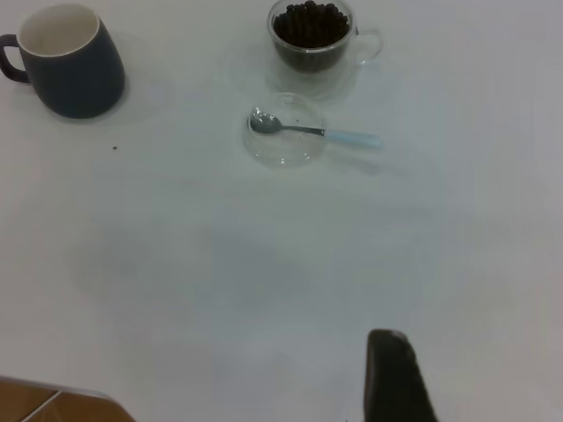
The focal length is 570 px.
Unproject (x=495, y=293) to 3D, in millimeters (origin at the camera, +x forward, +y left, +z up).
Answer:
(496, -181, -70)

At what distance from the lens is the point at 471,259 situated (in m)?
0.512

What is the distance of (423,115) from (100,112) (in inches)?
13.19

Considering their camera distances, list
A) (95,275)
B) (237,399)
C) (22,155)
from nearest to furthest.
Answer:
(237,399), (95,275), (22,155)

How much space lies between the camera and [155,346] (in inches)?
18.64

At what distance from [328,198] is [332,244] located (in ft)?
0.160

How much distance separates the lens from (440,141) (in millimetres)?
580

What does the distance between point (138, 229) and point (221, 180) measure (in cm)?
9.2

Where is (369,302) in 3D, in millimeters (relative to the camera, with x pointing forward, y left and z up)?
(492, -75, -78)

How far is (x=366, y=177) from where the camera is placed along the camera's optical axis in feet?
1.831

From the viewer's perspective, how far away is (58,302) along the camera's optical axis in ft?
1.619

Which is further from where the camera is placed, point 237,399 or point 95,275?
point 95,275

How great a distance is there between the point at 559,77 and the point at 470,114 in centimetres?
11.1

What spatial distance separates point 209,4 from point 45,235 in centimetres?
34.0

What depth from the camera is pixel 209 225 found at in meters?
0.532

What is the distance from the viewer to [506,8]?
2.220ft

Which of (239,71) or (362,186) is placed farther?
(239,71)

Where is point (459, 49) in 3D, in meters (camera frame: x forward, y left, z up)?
(0.643, -0.196, 0.178)

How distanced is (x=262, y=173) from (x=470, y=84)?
0.246 meters

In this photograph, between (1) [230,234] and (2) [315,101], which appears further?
(2) [315,101]

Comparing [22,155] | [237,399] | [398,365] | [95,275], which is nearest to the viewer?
[398,365]

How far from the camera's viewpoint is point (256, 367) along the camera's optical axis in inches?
18.26

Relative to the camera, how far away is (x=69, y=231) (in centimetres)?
52.9
